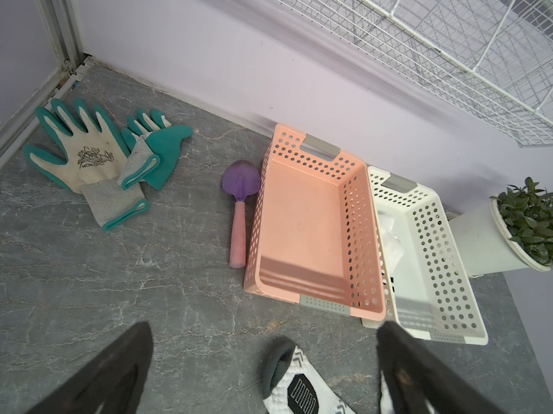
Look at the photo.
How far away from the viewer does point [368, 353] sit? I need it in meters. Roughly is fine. 0.41m
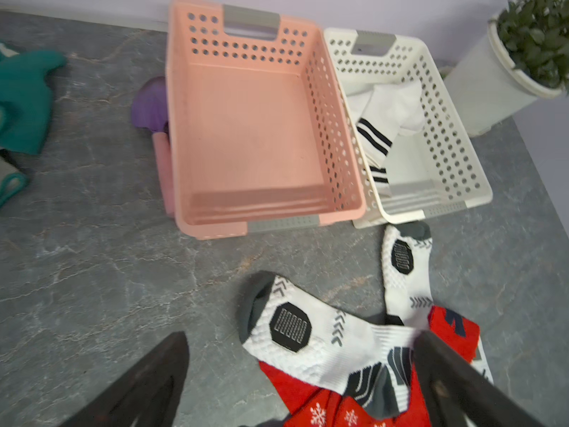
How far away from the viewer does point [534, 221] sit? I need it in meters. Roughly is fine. 0.47m
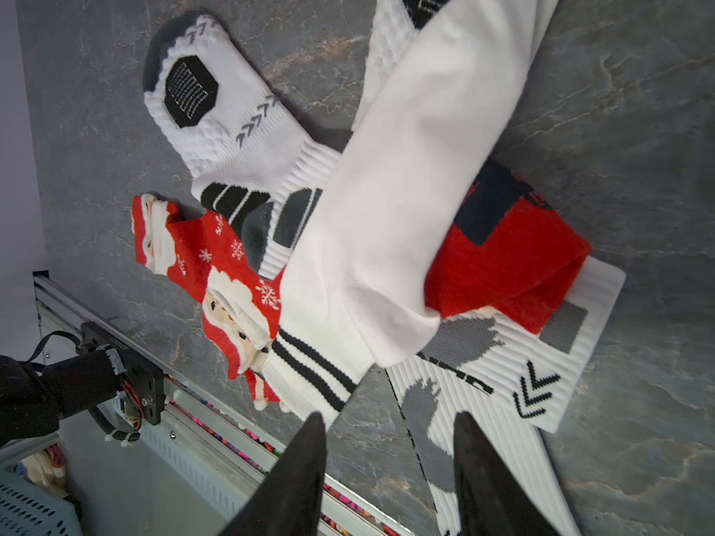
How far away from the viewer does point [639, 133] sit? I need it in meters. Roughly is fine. 0.11m
